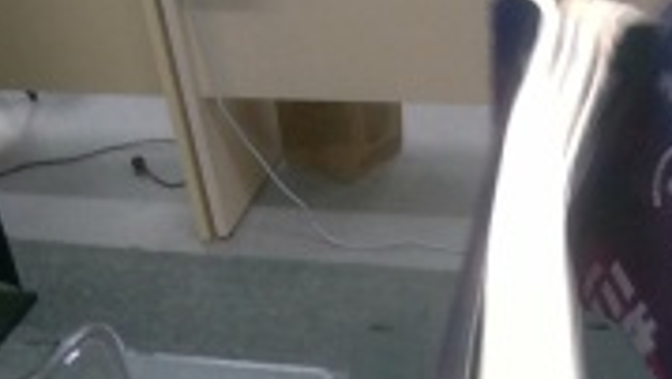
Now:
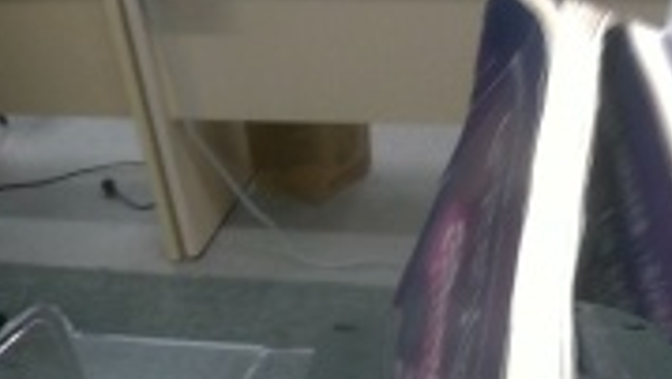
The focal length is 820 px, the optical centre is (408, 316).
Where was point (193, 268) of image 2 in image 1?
[223, 247]
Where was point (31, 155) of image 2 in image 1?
[61, 131]
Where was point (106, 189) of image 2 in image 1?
[136, 167]
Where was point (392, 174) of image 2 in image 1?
[422, 153]
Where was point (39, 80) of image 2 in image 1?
[70, 57]
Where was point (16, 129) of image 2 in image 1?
[46, 105]
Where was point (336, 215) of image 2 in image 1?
[366, 195]
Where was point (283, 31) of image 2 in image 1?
[317, 8]
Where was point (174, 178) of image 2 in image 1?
[205, 157]
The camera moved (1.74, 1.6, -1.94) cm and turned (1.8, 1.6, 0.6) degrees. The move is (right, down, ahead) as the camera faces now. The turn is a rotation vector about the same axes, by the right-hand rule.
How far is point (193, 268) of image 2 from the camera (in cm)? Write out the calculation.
In image 1: (223, 247)
Lens distortion: small
With the camera's turn undone = (223, 247) rotated by (-1.8, -1.6, -0.6) degrees = (199, 275)
Disparity in y = 275 - 268 = 7 px, too small to triangulate
Depth by eye ~ 174.6 cm
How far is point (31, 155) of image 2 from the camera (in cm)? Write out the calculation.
In image 1: (61, 131)
Lens distortion: small
With the camera's turn undone = (61, 131) rotated by (-1.8, -1.6, -0.6) degrees = (34, 160)
Disparity in y = 160 - 155 = 5 px, too small to triangulate
Depth by eye ~ 219.8 cm
